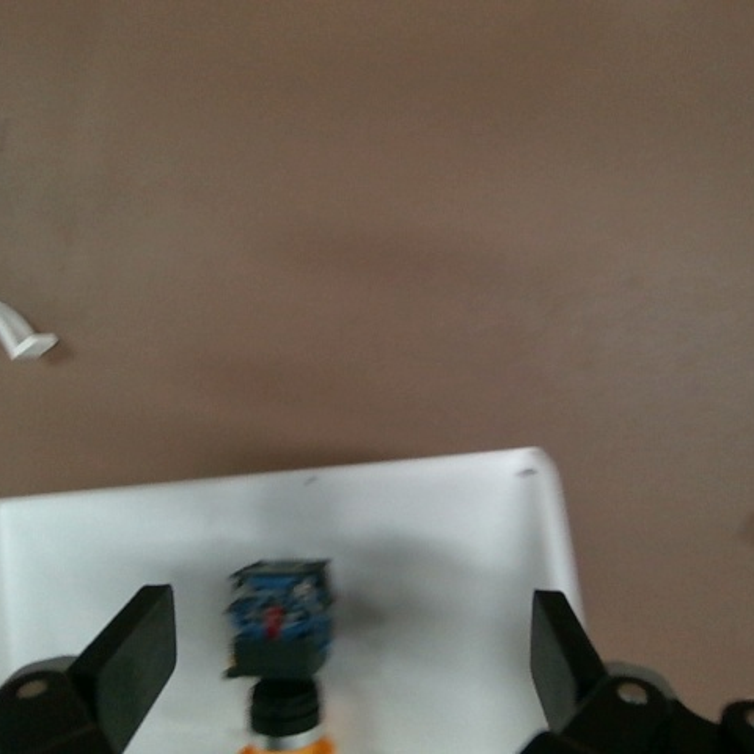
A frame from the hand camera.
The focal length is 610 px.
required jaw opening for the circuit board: 4 cm
